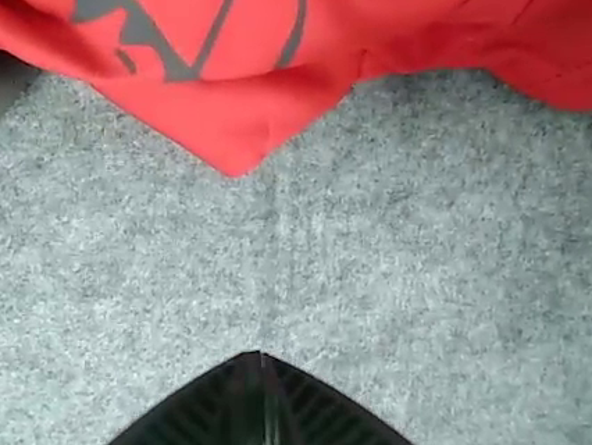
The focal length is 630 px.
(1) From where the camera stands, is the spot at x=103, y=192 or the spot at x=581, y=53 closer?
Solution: spot at x=581, y=53
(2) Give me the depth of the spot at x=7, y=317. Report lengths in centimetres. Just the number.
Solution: 22.6
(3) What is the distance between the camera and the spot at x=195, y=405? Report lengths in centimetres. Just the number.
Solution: 11.1
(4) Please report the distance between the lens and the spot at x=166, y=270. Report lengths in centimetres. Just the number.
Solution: 21.9
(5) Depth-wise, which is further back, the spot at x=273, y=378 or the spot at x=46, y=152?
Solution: spot at x=46, y=152
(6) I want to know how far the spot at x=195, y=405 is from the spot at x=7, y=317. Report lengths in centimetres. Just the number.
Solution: 14.4
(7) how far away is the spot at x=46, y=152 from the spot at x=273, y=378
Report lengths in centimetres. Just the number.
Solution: 13.2
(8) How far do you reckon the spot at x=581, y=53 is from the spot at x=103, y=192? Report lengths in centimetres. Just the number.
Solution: 15.3
